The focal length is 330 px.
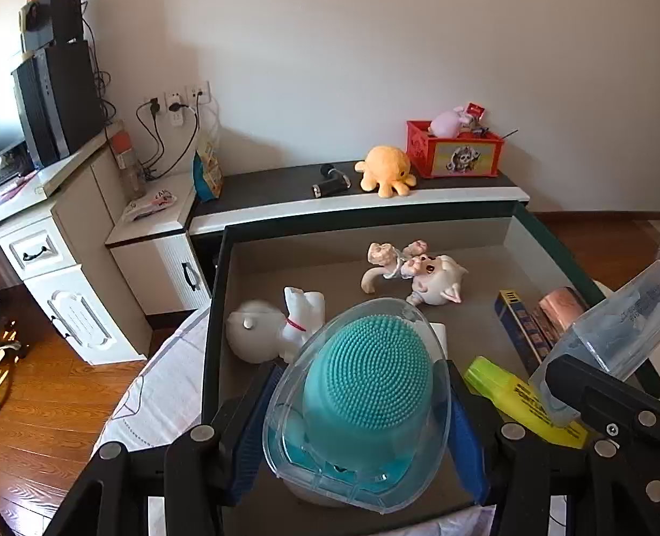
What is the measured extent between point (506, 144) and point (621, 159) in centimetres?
101.6

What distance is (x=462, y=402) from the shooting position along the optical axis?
0.282 feet

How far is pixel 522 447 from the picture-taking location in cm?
6.2

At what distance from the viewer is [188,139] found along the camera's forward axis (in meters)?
1.091

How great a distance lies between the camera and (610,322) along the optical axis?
0.093 metres

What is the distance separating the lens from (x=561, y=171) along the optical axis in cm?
143.6

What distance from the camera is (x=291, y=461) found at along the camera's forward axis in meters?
0.090

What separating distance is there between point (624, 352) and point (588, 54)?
1.836 meters

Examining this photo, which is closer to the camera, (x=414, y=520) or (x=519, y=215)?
(x=414, y=520)

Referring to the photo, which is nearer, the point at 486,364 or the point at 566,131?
the point at 486,364

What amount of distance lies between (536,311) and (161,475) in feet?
0.846

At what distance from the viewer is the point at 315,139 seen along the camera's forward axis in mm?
1208

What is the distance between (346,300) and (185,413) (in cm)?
15.6

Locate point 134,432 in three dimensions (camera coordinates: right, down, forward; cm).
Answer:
(-14.4, 11.5, 18.6)

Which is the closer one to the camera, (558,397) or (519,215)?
(558,397)

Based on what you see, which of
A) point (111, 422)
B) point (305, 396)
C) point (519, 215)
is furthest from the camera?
point (519, 215)

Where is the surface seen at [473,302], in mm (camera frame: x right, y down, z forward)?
(123, 29, 264)

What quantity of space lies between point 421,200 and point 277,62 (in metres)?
0.701

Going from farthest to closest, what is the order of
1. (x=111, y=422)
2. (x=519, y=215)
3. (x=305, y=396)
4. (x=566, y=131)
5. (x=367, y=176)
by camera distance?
(x=566, y=131) → (x=367, y=176) → (x=519, y=215) → (x=111, y=422) → (x=305, y=396)

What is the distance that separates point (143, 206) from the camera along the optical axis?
3.237 ft

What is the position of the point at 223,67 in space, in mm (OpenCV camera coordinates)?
(-386, -707, 968)

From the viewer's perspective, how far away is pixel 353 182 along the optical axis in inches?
43.53

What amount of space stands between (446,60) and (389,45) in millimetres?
239
